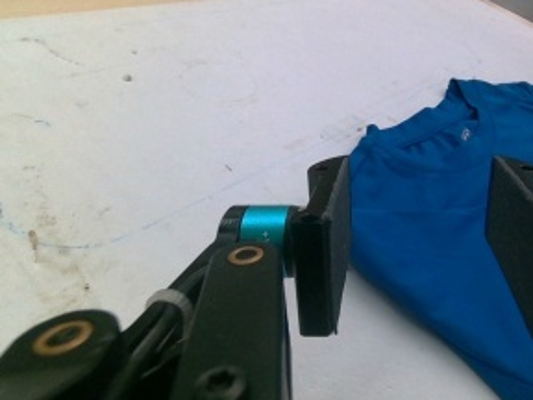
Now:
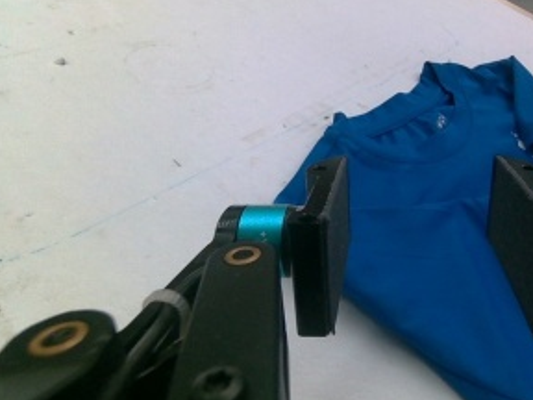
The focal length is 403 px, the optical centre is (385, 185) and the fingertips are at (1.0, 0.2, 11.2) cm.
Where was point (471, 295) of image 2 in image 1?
[494, 292]
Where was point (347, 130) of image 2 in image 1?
[379, 141]
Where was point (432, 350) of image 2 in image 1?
[459, 339]
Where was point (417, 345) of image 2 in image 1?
[445, 334]
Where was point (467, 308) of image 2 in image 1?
[491, 303]
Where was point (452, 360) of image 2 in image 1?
[478, 348]
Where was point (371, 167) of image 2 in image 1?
[401, 175]
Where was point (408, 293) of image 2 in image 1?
[436, 288]
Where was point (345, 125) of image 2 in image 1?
[377, 136]
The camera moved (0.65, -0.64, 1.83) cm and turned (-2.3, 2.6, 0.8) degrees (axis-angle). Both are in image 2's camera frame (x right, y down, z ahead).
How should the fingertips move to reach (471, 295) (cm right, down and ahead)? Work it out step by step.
Match in image 1: (494, 292)
Lens distortion: small
With the camera's turn undone = (494, 292) rotated by (2.3, -2.6, -0.8) degrees = (475, 272)
Disparity in y = 272 - 295 = -23 px
Pixels from centre = 272 - 185 = 87 px
Depth = (focal length * move down - pixels from centre * move ahead) / disparity = (403 * (-0.64) - 87 * 1.83) / (-23) = (-257.92 - 159.21) / (-23) = -417.13 / (-23) = 18.1 cm
Right of the camera = (x - centre x) * depth / focal length = (471 - 385) * 18.1 / 403 = 3.9 cm
Down from the camera = (y - centre y) * depth / focal length = (295 - 185) * 18.1 / 403 = 4.9 cm
Offset = (right, down, depth) - fingertips = (3.9, 4.9, 18.1) - (1.0, 0.2, 11.2) = (2.9, 4.7, 6.9) cm
Between the fingers? no
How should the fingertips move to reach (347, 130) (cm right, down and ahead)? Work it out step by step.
Match in image 1: (379, 141)
Lens distortion: small
With the camera's turn undone = (379, 141) rotated by (2.3, -2.6, -0.8) degrees = (360, 125)
Disparity in x = 360 - 347 = 13 px
Pixels from centre = 360 - 385 = -25 px
Depth = (focal length * move right - pixels from centre * move ahead) / disparity = (403 * 0.65 - (-25) * 1.83) / 13 = (261.95 - (-45.75)) / 13 = 307.7 / 13 = 23.7 cm
Right of the camera = (x - centre x) * depth / focal length = (347 - 385) * 23.7 / 403 = -2.2 cm
Down from the camera = (y - centre y) * depth / focal length = (130 - 185) * 23.7 / 403 = -3.2 cm
Offset = (right, down, depth) - fingertips = (-2.2, -3.2, 23.7) - (1.0, 0.2, 11.2) = (-3.2, -3.4, 12.5) cm
Between the fingers? no
